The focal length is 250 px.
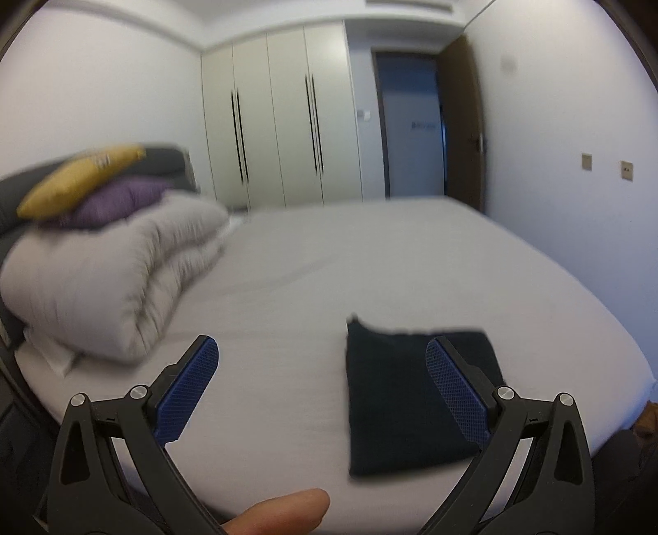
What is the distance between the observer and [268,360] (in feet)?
1.577

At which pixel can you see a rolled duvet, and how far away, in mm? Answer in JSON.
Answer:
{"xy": [110, 280], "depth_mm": 426}

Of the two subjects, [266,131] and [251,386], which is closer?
[251,386]

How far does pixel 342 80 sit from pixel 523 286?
92.27 inches

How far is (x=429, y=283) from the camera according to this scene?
661 mm

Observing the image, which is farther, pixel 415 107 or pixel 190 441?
pixel 415 107

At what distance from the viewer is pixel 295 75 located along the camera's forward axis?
6.235 feet

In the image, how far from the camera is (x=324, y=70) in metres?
1.874

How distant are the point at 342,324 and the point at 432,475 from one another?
379 millimetres

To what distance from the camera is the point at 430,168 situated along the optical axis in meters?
3.536

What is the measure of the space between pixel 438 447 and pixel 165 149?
6.974 ft

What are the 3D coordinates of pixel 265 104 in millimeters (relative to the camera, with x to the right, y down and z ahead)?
(-589, -1626, 2052)

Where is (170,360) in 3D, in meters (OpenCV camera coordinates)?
(-0.364, 0.209, 0.491)

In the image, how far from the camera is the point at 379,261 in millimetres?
831

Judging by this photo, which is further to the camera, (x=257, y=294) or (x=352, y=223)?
(x=352, y=223)

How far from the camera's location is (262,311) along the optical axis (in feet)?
2.116

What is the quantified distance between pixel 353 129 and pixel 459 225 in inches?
64.03

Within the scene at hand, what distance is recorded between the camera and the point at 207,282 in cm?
84.8
